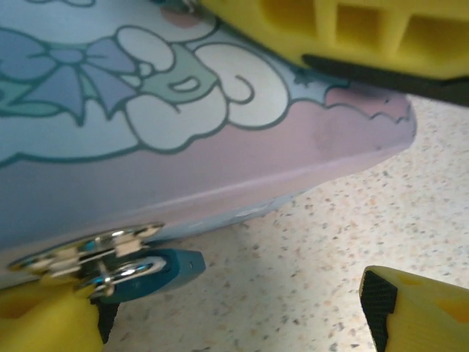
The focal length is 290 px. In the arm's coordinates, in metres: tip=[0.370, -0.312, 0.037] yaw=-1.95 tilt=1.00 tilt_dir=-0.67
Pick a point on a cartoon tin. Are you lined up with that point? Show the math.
Cartoon tin: at (242, 169)
Spot straight below the gripper: (213, 287)
Gap right in the image ≈ -0.022 m (measured in the arm's xy plane; from this camera angle, the point appears right of the landing spot)
Gap up in the image ≈ 0.012 m
Image right, in the arm's axes = (cos(yaw), sin(yaw)) = (cos(-1.95), sin(-1.95)) = (-0.370, -0.929)
Image up, in the arm's axes = (-sin(yaw), cos(yaw)) = (0.929, -0.370)
Move = gap right · image right + gap up · image up = -0.022 · (-0.370, -0.929) + 0.012 · (0.929, -0.370) = (0.019, 0.016) m
Goal = tip + move = (0.370, -0.312) + (0.019, 0.016) = (0.389, -0.296) m
Length of the move = √(0.019² + 0.016²) = 0.025 m
Lined up (within 0.02 m)? 0.025 ≥ 0.02, so no
